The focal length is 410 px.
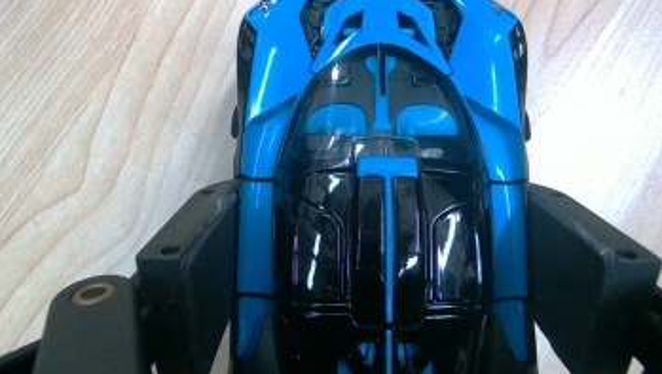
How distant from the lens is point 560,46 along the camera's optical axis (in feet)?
0.464

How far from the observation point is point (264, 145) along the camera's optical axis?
86 mm

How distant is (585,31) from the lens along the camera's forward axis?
142 millimetres

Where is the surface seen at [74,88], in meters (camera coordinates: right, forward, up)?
(-0.093, 0.151, 0.036)

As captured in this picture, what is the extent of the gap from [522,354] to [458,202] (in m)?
0.031

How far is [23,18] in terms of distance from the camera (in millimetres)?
157

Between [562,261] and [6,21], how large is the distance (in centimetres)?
19.9

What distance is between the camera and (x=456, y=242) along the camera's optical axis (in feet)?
0.254

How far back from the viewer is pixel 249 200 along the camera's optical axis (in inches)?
3.34

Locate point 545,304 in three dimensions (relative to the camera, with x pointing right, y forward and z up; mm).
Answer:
(41, 78, -23)

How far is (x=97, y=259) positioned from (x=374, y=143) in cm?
11.2

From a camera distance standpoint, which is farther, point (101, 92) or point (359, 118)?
point (101, 92)

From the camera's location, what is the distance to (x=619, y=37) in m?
0.141

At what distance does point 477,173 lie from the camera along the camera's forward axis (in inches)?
3.20

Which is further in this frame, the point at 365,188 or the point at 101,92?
the point at 101,92

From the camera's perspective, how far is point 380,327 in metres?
0.073

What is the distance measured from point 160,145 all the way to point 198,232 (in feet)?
0.284

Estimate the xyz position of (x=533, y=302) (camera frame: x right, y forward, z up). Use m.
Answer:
(0.041, 0.081, -0.023)

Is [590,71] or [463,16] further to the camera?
[590,71]

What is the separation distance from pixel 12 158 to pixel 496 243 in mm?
163
